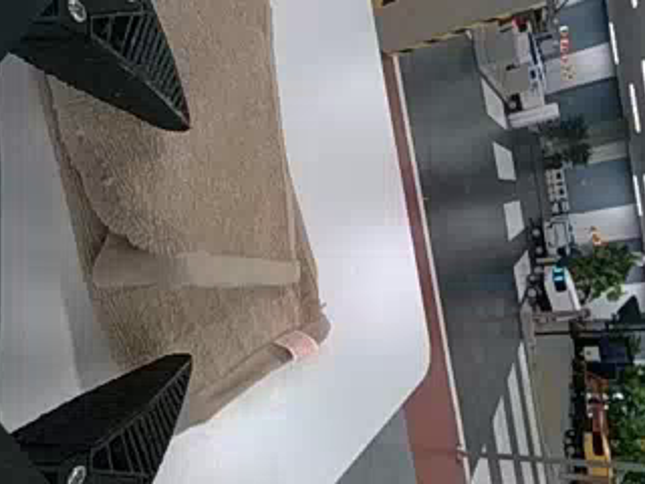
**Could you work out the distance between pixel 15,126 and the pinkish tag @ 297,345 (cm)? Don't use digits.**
Twenty centimetres

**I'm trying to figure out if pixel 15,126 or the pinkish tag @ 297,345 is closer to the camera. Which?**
Pixel 15,126

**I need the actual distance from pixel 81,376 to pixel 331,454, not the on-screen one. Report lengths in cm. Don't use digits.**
Twenty-two centimetres

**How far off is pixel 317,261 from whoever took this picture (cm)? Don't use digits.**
Forty centimetres

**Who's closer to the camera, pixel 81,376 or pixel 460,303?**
Pixel 81,376

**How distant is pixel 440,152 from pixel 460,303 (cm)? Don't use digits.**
One hundred thirty-nine centimetres

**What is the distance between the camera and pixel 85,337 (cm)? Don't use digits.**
Twenty-four centimetres

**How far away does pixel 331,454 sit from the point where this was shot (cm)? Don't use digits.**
Thirty-seven centimetres

